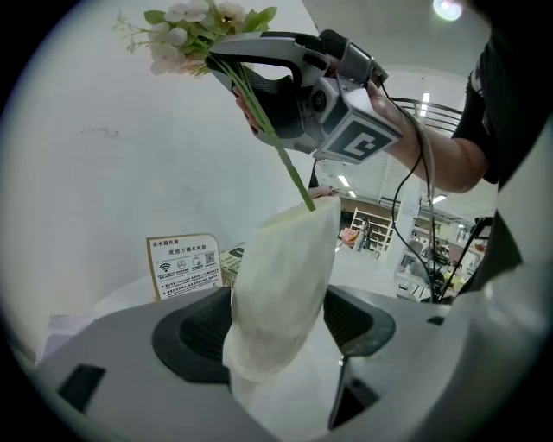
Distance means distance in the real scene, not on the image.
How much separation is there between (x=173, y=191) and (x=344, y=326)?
36.8 centimetres

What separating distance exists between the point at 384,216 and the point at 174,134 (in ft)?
18.403

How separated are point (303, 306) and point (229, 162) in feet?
1.247

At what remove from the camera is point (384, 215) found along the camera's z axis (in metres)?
4.028

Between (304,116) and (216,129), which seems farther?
(216,129)

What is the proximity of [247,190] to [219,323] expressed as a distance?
39.0 centimetres

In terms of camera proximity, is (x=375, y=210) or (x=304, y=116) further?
(x=375, y=210)

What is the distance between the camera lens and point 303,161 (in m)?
0.629

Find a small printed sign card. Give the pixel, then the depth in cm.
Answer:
(183,263), 17.0 cm

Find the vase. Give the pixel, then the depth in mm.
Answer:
(285, 285), 76 mm

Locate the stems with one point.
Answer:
(274, 142)

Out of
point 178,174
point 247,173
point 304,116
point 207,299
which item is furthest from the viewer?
point 247,173

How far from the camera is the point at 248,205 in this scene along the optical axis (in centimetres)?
43.8

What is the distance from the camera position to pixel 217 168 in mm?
317

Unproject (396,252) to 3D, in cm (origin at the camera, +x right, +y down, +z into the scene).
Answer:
(177.7, 47.2, 154.6)

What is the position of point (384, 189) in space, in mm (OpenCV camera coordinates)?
(3767, -1153, 3841)

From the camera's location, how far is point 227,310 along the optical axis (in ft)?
0.292

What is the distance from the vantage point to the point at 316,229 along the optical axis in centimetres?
7.6

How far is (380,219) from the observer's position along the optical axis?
13.438 feet

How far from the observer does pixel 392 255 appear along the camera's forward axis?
63.89 inches
